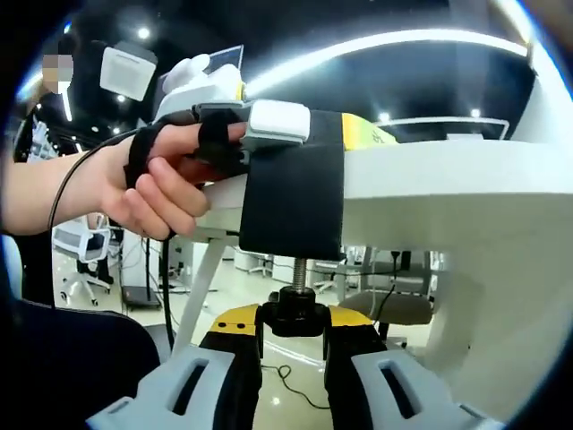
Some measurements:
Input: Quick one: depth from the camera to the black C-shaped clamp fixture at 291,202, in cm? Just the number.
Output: 8.5
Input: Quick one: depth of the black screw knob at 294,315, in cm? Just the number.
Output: 9.8
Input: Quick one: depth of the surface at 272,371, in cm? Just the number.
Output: 75.7
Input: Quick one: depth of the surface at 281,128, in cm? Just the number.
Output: 8.9
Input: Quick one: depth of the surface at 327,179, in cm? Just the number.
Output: 8.0
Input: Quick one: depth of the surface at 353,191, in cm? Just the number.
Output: 7.8
